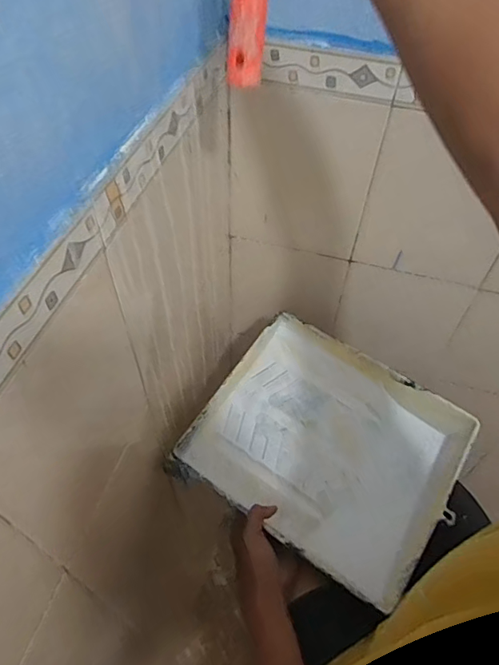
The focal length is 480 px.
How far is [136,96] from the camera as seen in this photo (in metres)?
0.400

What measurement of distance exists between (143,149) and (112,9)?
0.107 metres

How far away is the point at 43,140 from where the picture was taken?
301mm

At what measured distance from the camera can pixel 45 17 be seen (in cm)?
27.6

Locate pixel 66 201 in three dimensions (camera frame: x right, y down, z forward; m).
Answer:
(-0.128, -0.092, 0.336)

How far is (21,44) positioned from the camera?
0.265 metres

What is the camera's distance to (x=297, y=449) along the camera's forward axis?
0.703 m

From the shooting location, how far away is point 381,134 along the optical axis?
23.29 inches

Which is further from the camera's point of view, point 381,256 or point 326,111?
point 381,256

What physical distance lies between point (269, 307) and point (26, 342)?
58.6 cm

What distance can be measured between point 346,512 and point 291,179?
472 mm

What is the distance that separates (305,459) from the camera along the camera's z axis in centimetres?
69.8

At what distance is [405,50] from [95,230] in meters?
0.252

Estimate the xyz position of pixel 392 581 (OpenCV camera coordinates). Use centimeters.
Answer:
(18.0, 31.5, 60.6)

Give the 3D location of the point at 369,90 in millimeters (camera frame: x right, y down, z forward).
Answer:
(139, -279, 553)

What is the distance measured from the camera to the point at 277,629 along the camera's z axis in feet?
1.848

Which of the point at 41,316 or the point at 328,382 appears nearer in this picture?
the point at 41,316

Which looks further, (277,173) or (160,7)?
(277,173)

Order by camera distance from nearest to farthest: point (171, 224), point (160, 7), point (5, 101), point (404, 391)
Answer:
point (5, 101) < point (160, 7) < point (171, 224) < point (404, 391)

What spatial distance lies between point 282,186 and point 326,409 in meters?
0.337

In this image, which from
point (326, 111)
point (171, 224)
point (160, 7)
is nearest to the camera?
point (160, 7)

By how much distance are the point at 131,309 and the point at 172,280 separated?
0.103 meters

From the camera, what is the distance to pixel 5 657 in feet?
1.596
